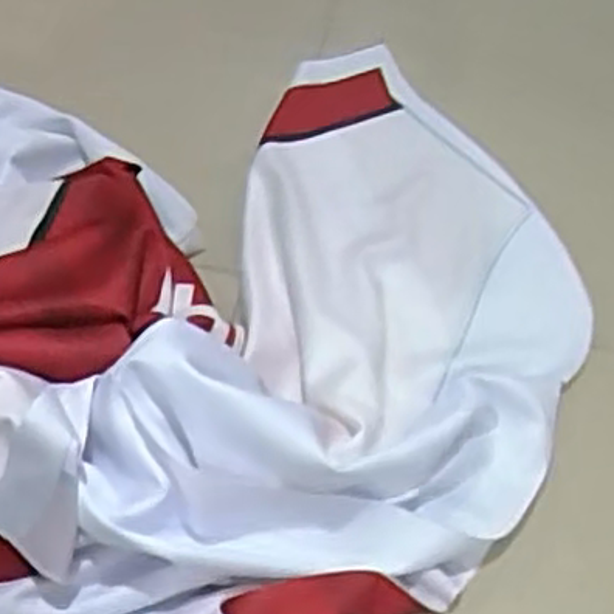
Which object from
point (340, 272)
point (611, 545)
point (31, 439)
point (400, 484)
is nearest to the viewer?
point (31, 439)

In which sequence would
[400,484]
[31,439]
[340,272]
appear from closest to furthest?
[31,439]
[400,484]
[340,272]

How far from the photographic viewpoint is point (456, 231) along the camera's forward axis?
0.619 metres

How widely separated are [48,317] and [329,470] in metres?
0.161

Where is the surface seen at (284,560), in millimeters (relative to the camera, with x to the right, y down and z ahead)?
(-10, 115, 472)

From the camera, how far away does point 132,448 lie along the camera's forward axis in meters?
0.463

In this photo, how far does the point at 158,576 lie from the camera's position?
46.5 centimetres

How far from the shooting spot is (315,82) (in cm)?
70.4

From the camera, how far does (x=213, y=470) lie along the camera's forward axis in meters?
0.452

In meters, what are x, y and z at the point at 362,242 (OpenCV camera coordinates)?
(0.032, -0.037, 0.612)

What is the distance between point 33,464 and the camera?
44.2 cm

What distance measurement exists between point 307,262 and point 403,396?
0.096 metres

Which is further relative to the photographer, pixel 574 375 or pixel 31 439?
pixel 574 375

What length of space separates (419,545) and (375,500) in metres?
0.028

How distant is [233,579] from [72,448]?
0.316 ft

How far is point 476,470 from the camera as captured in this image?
528mm

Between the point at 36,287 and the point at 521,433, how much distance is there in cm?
25.6

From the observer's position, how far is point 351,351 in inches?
20.85

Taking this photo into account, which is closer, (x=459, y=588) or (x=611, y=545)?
(x=459, y=588)

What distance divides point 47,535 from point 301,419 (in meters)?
0.123

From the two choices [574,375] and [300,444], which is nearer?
[300,444]

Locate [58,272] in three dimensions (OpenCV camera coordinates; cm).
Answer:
(-12.9, -1.8, 52.7)

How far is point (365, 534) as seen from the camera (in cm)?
48.0
